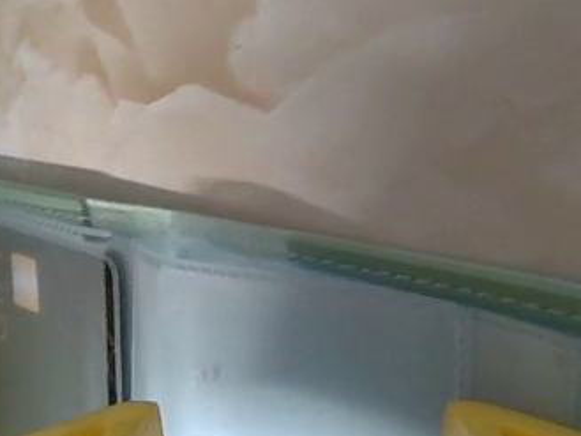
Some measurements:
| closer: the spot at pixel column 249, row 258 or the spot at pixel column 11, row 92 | the spot at pixel column 249, row 258 |
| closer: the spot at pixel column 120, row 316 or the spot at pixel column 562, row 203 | the spot at pixel column 562, row 203 |
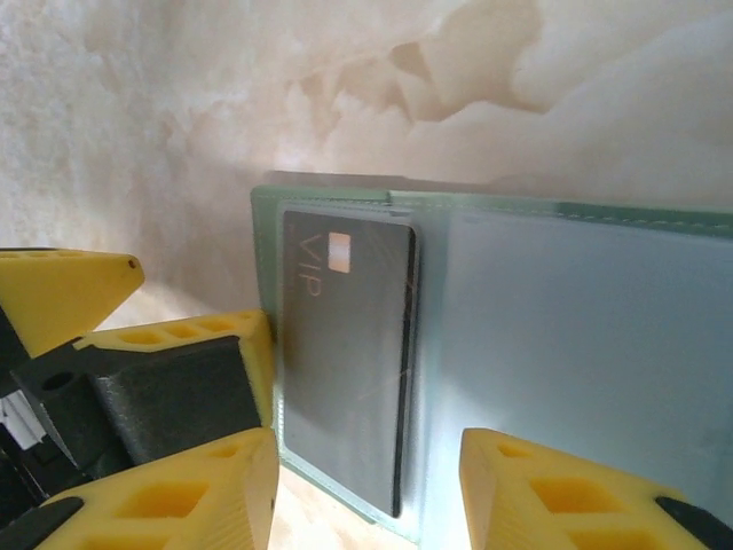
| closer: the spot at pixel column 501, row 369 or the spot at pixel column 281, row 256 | the spot at pixel column 501, row 369 |
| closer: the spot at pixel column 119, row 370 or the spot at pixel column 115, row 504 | the spot at pixel column 115, row 504 |
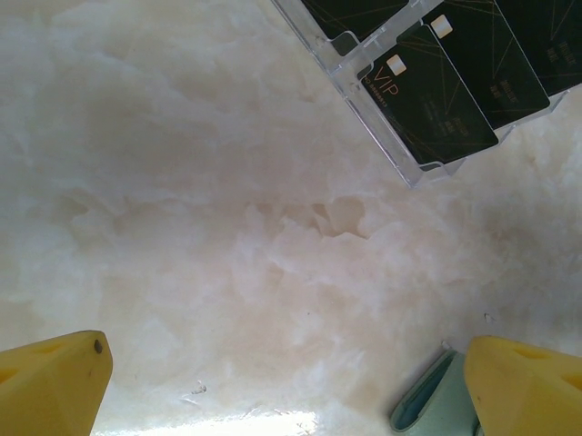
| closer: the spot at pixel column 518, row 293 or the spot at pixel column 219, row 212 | the spot at pixel column 219, row 212 |
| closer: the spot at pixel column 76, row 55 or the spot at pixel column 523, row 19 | the spot at pixel column 76, row 55 |
